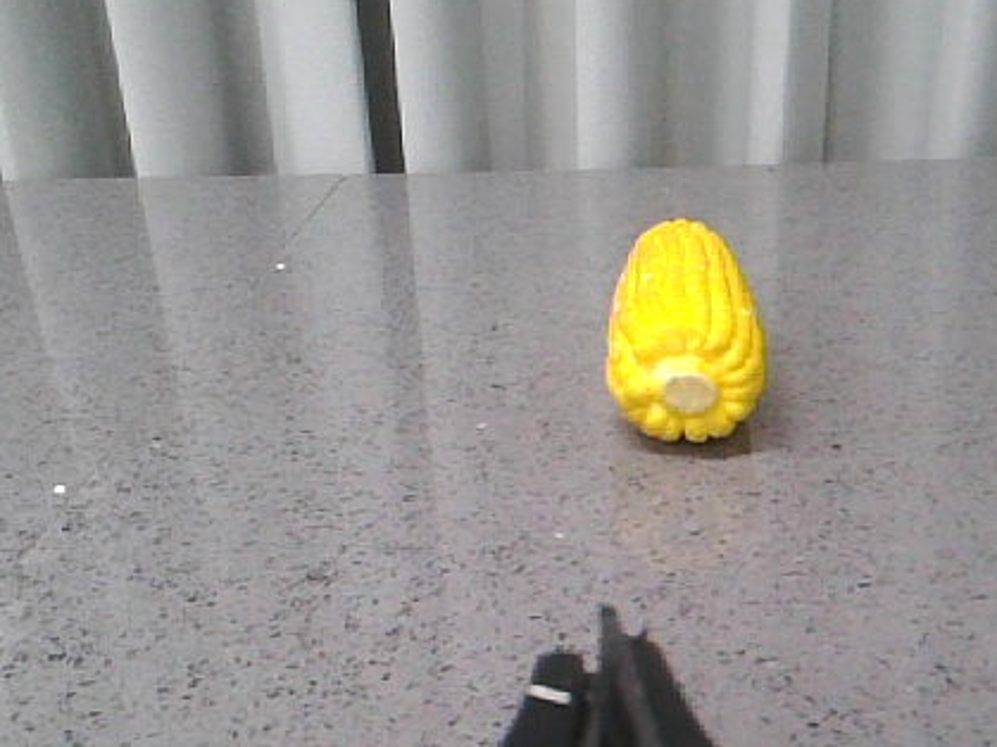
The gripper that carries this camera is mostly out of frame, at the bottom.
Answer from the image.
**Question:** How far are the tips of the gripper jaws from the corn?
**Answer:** 25.2 centimetres

